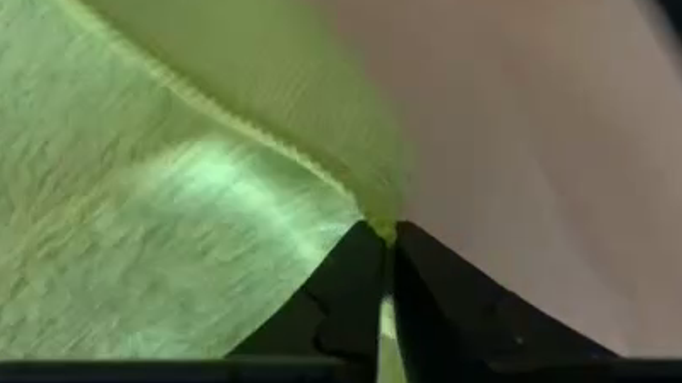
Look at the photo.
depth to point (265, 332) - 6.5 cm.
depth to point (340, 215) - 14.0 cm.
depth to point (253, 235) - 14.0 cm.
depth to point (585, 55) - 15.4 cm.
